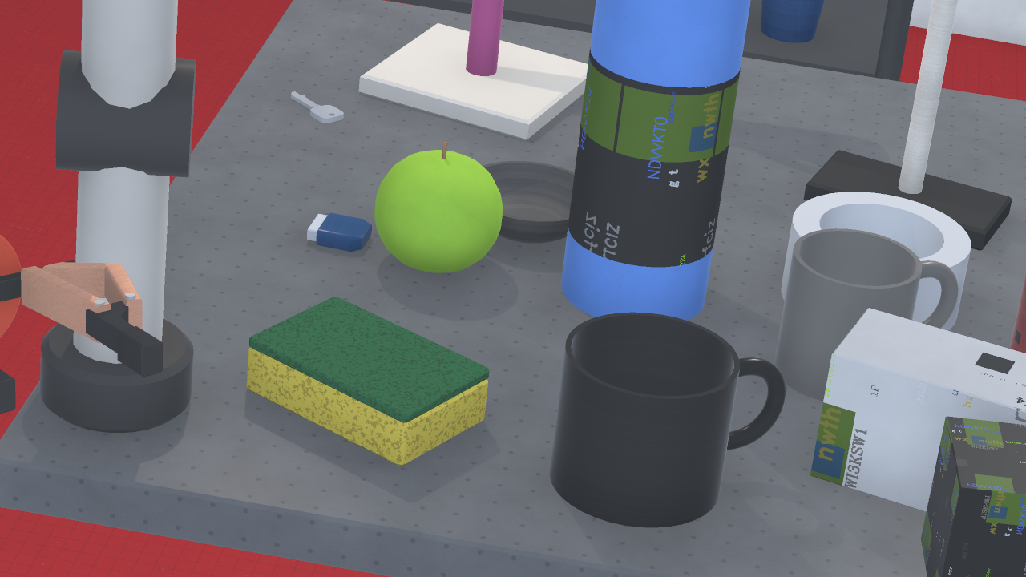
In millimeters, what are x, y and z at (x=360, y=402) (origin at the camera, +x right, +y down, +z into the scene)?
(-81, 61, 1444)

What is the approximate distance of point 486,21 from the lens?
1.859 meters

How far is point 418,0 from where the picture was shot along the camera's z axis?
8.692ft

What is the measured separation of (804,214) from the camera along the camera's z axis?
165.6cm

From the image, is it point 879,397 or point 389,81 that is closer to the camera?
point 879,397

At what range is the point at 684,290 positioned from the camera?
5.273 ft

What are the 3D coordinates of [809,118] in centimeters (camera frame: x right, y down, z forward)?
(20.8, -12.0, 190.9)

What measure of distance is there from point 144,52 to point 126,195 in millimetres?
83

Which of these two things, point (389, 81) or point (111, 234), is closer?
point (111, 234)

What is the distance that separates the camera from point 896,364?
4.713 ft

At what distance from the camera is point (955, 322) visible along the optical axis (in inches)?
65.14

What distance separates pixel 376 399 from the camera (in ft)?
4.709

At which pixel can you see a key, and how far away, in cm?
(319, 110), 182.7 cm

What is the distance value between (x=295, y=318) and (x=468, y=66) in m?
0.422

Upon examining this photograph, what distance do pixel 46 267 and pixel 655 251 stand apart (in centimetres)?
49.7

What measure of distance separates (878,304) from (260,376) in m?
0.347

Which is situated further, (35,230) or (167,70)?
(35,230)

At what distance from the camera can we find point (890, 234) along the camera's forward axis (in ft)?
5.535
